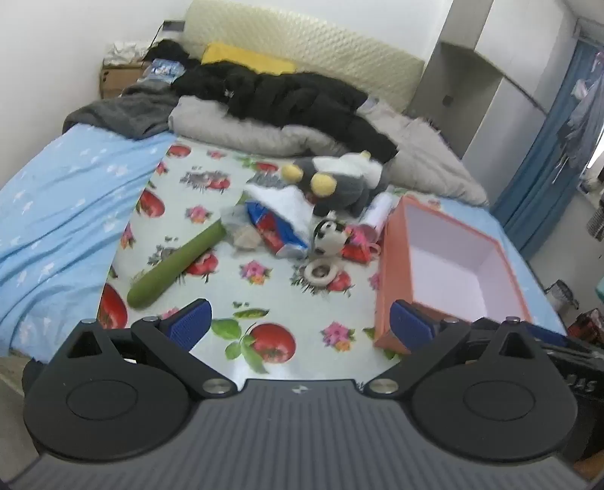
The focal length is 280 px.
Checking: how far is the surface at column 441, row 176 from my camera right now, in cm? About 102.1 cm.
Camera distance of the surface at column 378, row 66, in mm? Its depth is about 1812 mm.
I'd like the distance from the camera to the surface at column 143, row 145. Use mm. It's roughly 697 mm from the lens.
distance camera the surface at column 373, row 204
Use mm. Around 708 mm.
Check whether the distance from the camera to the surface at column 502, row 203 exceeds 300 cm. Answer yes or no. no
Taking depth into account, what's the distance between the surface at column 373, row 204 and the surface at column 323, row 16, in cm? Around 177.9 cm.
